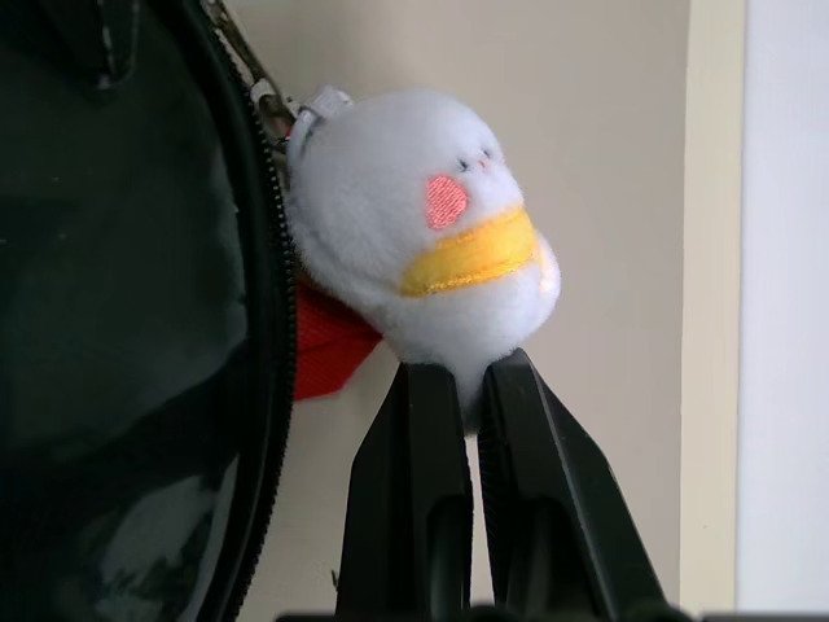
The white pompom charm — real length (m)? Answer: 0.055 m.
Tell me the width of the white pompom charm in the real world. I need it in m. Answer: 0.037 m.
